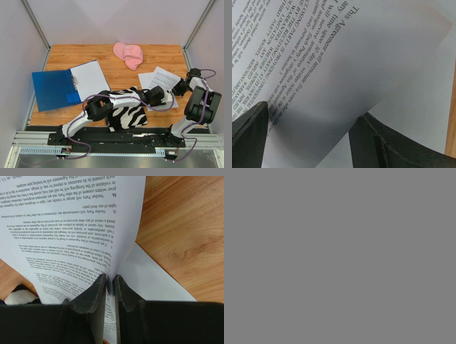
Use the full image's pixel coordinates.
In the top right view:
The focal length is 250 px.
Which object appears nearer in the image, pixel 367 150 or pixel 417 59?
pixel 367 150

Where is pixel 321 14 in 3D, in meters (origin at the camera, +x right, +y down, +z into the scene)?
(-0.013, -0.038, 0.135)

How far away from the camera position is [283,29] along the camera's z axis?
15.3 centimetres

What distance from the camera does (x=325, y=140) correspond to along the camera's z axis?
0.154 metres

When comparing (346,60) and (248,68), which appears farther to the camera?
(248,68)

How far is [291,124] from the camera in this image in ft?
0.501

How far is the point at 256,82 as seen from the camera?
0.166 metres

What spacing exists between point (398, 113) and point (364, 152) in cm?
4.7

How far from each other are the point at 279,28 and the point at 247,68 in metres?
0.038

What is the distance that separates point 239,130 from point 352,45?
0.069 meters

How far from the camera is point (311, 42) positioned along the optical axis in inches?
5.49

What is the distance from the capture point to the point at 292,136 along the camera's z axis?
0.159 m

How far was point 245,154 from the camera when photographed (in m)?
0.094

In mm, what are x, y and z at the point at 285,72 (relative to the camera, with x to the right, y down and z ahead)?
(-36, -7, 150)

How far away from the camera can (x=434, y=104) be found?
0.146 metres

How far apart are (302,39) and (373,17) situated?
1.70 inches

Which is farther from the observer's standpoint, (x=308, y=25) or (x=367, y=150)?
(x=308, y=25)
